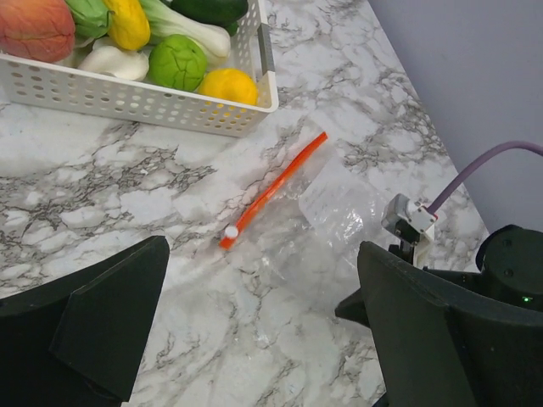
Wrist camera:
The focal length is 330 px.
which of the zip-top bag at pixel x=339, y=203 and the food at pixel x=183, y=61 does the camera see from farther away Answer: Of the zip-top bag at pixel x=339, y=203 and the food at pixel x=183, y=61, the one farther from the camera is the zip-top bag.
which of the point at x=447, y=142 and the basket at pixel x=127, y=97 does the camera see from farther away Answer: Of the point at x=447, y=142 and the basket at pixel x=127, y=97, the one farther from the camera is the point at x=447, y=142.
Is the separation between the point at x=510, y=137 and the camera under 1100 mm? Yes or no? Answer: yes
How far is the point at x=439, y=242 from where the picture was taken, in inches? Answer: In camera coordinates, the point at x=439, y=242 has a depth of 24.8 in.
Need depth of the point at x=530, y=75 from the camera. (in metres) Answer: Relative to the camera, the point at x=530, y=75 sits at a depth of 0.618 m.
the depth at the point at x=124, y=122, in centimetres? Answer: The point at x=124, y=122 is at a depth of 39.8 cm.
